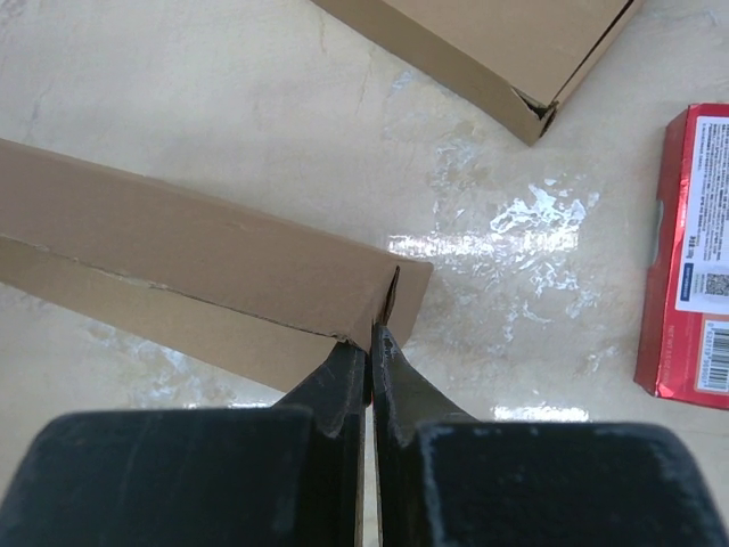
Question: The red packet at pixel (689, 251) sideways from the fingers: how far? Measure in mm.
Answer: 197 millimetres right.

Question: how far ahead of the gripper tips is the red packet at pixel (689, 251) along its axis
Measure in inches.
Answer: 4.2 inches.

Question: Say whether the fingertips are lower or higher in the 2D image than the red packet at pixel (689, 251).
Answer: Lower.

